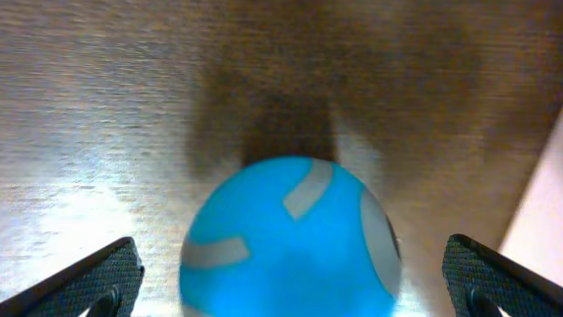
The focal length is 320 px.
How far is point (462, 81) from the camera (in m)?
0.101
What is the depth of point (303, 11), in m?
0.089
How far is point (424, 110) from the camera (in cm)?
10.6
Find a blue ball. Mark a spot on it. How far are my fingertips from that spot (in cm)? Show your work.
Where the fingertips would meet: pixel (292, 253), depth ≈ 9.5 cm
Blue ball: pixel (290, 253), depth ≈ 6.5 cm
Forward = object depth - fingertip depth = 6.5 - 9.5 = -3.0 cm
Right of the fingertips ≈ 0.0 cm
Down from the fingertips ≈ -1.1 cm
Distance = sqrt(forward^2 + right^2 + down^2) = sqrt((-3.0)^2 + 0.0^2 + (-1.1)^2) = 3.2 cm
